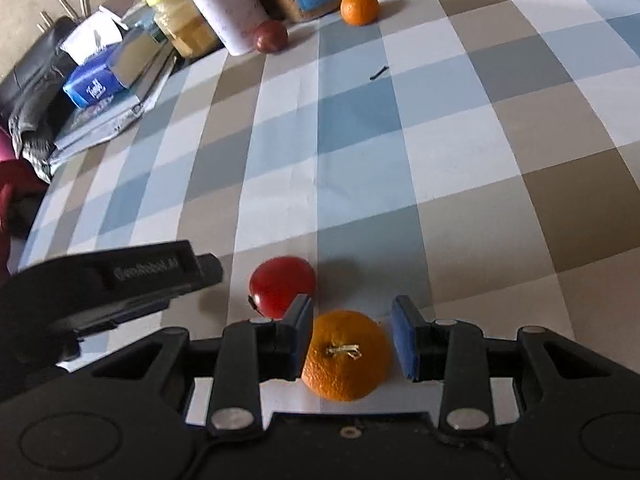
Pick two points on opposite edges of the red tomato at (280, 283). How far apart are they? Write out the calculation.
Real span ≈ 3.9 cm
Edge pixels: (251, 305), (309, 263)
Span in the image = sqrt((309 - 251)^2 + (305 - 263)^2) = 72 px
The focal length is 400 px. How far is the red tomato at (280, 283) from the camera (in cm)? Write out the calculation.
Depth = focal length * real span / span in the image = 400 * 3.9 / 72 = 21.7 cm
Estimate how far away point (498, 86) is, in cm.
25.6
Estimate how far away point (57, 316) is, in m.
0.099
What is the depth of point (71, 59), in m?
0.754
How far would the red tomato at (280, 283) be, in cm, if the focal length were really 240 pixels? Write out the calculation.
Depth = focal length * real span / span in the image = 240 * 3.9 / 72 = 13.0 cm
